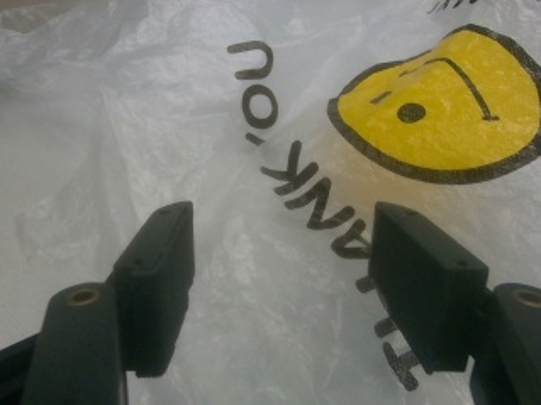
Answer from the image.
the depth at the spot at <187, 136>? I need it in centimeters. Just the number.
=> 23.6
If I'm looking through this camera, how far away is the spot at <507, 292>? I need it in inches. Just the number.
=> 2.7
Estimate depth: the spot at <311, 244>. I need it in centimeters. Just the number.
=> 19.2
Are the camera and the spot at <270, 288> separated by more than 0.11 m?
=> yes
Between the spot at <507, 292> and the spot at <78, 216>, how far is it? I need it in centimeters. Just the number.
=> 19.6
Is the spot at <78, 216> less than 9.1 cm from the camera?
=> no
